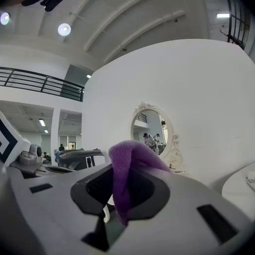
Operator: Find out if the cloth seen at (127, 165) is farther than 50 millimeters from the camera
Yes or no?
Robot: Yes
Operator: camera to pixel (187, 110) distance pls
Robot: 59.6 centimeters
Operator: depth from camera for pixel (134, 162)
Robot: 9.3 centimeters
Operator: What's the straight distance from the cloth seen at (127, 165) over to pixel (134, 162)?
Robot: 1.6 centimeters
